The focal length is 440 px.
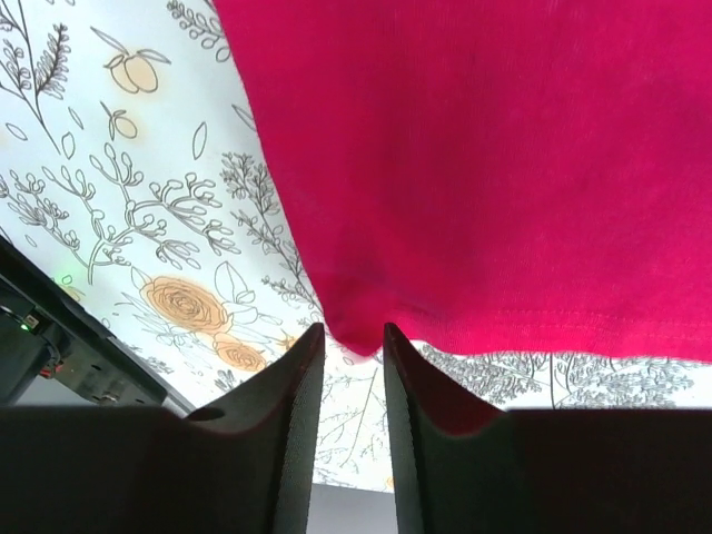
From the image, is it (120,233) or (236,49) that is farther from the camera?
(120,233)

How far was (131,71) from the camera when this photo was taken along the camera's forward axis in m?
0.113

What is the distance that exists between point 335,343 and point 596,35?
143 mm

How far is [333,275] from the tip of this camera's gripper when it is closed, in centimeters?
2.0

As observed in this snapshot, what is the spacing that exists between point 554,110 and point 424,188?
37mm

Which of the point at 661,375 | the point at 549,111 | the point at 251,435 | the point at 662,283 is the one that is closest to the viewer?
the point at 251,435

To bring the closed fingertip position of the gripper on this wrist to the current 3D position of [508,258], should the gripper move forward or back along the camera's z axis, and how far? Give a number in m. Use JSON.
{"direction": "back", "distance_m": 0.019}

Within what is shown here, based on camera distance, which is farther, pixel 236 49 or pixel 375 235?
pixel 375 235

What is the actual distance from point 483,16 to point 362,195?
0.179ft

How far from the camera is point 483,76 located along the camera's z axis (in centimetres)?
9.5

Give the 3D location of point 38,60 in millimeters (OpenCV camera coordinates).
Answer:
(-85, -57, 116)

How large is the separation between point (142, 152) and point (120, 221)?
0.039m

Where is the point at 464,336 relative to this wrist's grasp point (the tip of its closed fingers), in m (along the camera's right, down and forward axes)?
(0.041, 0.005, 0.012)

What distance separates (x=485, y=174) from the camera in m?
0.112

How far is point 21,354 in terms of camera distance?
0.207 meters

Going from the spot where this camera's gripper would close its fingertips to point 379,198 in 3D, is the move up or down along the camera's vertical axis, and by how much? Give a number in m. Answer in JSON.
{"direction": "up", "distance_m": 0.040}

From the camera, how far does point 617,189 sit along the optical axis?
10.7cm

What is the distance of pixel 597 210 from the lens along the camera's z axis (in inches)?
4.44

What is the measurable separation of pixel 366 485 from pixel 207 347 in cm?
19.0

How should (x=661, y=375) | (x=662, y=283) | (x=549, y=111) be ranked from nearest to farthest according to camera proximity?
(x=549, y=111) < (x=662, y=283) < (x=661, y=375)

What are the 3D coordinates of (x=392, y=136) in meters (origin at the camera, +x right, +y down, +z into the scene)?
(0.009, -0.034, 0.111)

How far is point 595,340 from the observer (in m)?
0.150

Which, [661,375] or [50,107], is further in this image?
[661,375]

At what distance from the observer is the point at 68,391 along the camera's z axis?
0.323 m

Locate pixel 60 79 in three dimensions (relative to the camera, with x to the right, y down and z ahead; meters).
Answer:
(-0.082, -0.053, 0.119)

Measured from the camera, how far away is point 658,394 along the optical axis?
0.557 ft

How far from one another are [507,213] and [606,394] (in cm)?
10.8
